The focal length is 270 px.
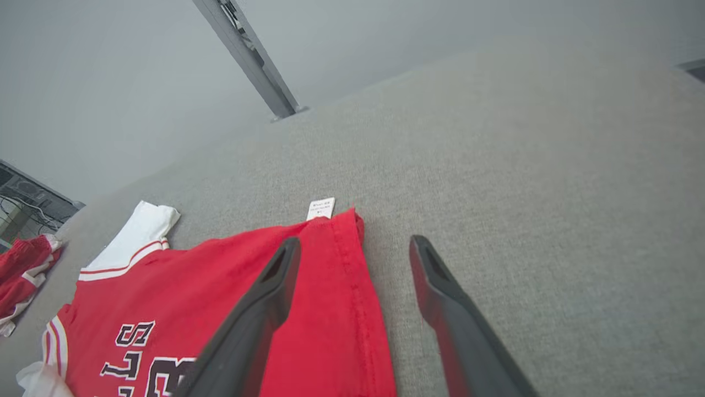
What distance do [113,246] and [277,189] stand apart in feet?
0.822

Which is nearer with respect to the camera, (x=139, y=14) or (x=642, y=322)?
(x=642, y=322)

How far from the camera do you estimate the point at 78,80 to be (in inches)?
24.39

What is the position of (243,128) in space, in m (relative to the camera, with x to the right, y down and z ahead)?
(-0.290, -0.240, 0.721)

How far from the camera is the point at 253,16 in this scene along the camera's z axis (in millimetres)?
530

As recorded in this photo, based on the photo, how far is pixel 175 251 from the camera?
29.1 cm

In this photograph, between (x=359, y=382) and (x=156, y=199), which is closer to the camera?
(x=359, y=382)

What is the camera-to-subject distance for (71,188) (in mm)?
916

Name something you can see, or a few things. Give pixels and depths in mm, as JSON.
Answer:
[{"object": "small white label", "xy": [321, 208], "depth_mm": 253}]

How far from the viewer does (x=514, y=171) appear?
0.674ft

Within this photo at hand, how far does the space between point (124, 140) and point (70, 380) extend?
2.382ft

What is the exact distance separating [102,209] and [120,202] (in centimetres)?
5.8

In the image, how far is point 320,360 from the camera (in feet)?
0.570

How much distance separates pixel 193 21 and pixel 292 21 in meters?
0.200

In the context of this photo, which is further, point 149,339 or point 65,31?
point 65,31

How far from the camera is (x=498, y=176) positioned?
208 millimetres

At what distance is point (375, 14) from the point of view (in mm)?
516

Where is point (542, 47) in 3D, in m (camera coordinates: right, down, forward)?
(0.203, -0.184, 0.284)
